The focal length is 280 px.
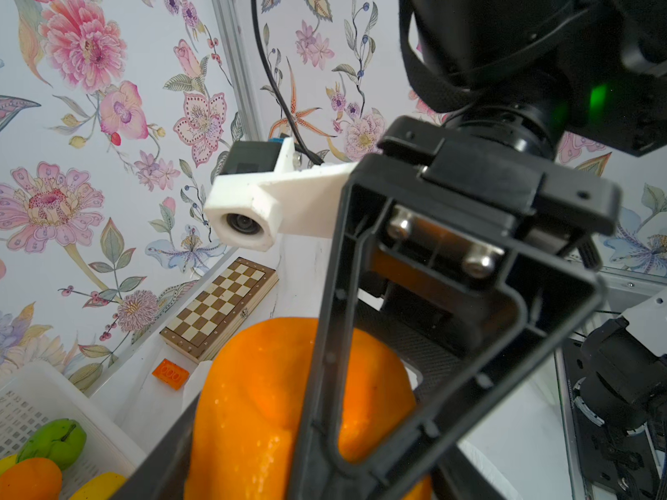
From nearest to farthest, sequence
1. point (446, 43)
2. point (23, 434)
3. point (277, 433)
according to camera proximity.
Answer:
point (277, 433), point (446, 43), point (23, 434)

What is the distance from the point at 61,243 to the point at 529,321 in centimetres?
63.6

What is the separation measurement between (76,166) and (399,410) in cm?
60.9

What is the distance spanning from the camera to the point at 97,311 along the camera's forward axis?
1.677 feet

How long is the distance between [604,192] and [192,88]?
0.730 meters

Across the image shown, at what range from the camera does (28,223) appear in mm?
395

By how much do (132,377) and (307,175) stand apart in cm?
58.7

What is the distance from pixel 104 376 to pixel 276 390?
66.6 centimetres

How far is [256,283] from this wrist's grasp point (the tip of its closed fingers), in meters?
0.552

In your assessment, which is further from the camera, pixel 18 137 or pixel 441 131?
pixel 18 137

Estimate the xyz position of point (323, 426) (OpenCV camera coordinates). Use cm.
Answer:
(-0.3, 4.0, 6.8)

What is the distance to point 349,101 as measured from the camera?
0.639m

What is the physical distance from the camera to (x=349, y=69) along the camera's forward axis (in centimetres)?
59.9

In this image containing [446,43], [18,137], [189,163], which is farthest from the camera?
[189,163]

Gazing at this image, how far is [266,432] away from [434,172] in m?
0.080

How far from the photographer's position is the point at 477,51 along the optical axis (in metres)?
0.116

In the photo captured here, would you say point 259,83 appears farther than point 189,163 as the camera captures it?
Yes

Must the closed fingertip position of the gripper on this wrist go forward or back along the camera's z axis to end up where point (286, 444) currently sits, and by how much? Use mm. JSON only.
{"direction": "back", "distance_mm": 29}

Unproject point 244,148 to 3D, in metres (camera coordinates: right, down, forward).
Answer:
(-0.045, -0.048, 0.136)

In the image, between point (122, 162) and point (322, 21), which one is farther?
point (322, 21)

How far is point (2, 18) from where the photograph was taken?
32.7 cm

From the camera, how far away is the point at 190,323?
548 millimetres

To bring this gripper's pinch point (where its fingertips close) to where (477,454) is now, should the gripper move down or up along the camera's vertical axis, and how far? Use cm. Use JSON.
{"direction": "down", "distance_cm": 20.0}

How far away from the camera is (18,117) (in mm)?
362

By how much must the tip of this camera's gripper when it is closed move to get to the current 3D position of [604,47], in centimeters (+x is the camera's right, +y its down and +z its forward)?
(11.8, -12.4, 2.6)

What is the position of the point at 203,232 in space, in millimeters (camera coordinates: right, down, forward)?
(-351, -44, 719)

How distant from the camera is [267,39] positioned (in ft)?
2.066
